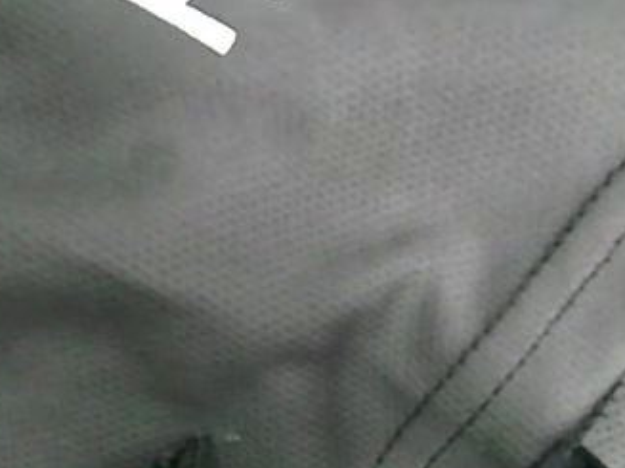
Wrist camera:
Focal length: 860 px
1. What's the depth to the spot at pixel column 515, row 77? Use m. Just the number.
0.120
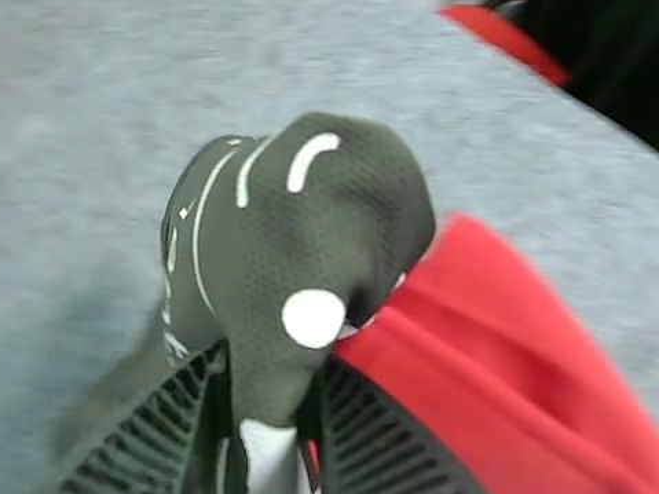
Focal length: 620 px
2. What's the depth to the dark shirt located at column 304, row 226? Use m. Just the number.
0.101
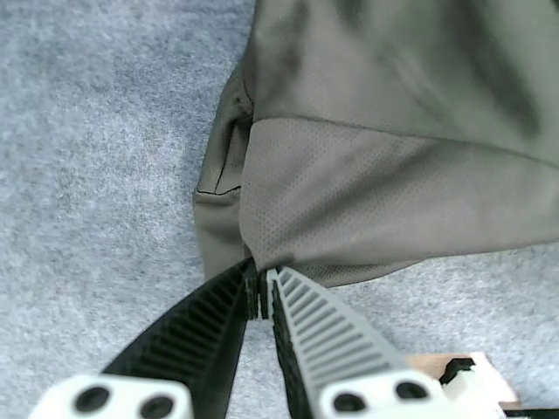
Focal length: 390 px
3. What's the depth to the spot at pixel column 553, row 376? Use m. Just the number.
0.266
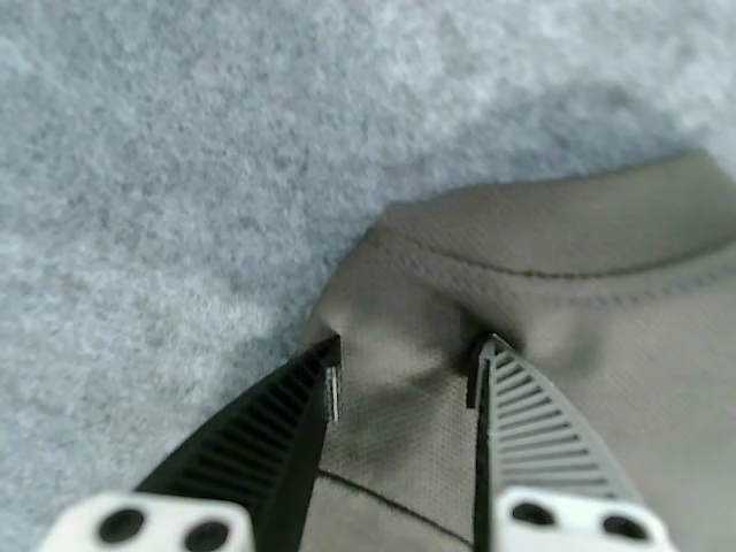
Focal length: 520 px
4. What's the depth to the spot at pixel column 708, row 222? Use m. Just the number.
0.111
